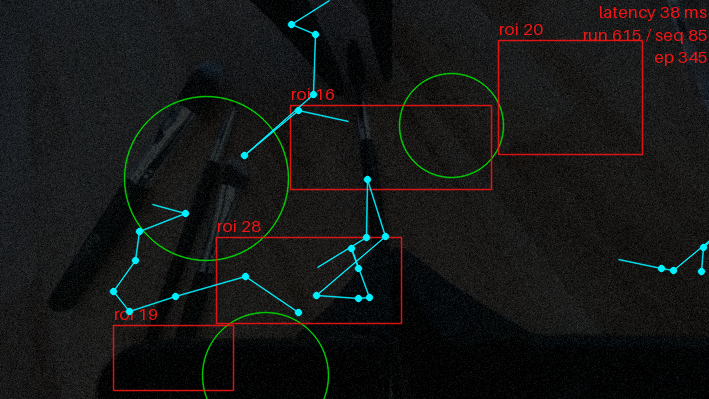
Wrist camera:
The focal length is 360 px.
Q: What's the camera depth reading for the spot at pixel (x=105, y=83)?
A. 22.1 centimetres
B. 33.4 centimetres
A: A
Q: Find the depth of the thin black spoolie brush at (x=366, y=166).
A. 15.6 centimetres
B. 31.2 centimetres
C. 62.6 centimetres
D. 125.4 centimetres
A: A
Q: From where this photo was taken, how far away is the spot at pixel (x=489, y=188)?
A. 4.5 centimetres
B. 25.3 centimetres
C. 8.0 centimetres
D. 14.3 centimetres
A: D
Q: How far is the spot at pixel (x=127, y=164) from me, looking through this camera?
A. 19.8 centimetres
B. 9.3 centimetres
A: A
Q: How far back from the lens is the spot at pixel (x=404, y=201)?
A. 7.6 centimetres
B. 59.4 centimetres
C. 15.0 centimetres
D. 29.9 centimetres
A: C
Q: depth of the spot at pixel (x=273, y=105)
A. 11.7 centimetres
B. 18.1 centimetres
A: B
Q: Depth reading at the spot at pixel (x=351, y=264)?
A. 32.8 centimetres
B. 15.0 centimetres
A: B
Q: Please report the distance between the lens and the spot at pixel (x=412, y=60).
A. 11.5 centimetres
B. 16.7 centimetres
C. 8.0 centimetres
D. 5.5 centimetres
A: B
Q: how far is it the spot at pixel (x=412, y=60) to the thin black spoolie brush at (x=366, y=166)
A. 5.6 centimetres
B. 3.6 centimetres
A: A
